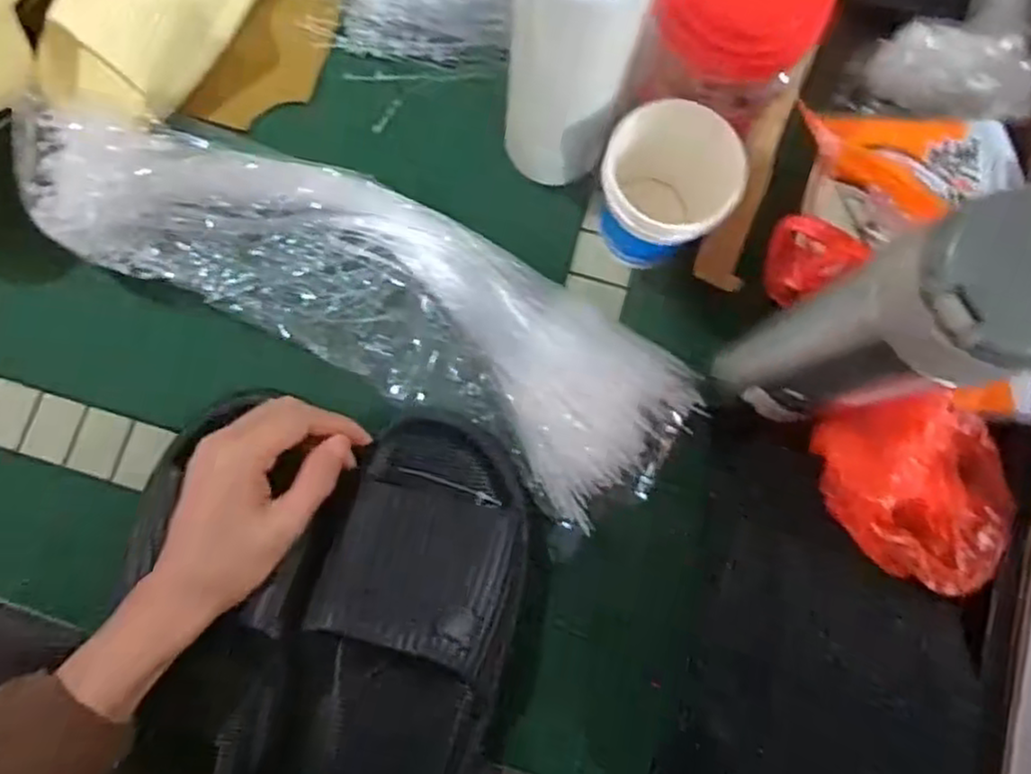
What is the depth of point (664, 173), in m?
0.392
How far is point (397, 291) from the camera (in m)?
0.401
